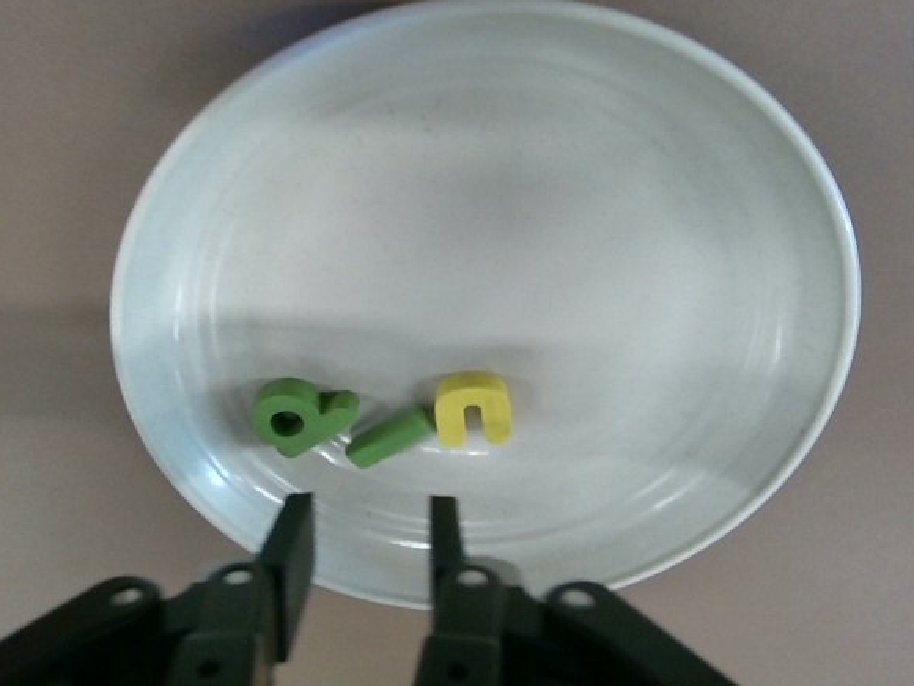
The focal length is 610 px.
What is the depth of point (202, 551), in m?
0.243
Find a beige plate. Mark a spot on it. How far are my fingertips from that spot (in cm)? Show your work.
Where the fingertips would meet: pixel (374, 532), depth ≈ 16.4 cm
Beige plate: pixel (663, 167), depth ≈ 15.4 cm
Ahead = object depth − fingertip depth = 15.4 − 16.4 = -1.0 cm
Right of the fingertips ≈ 7.4 cm
Down from the fingertips ≈ -9.6 cm
Total distance = √(ahead² + right² + down²) = √((-1.0)² + 7.4² + (-9.6)²) = 12.2 cm
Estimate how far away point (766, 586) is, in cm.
24.4
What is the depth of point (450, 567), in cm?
12.3
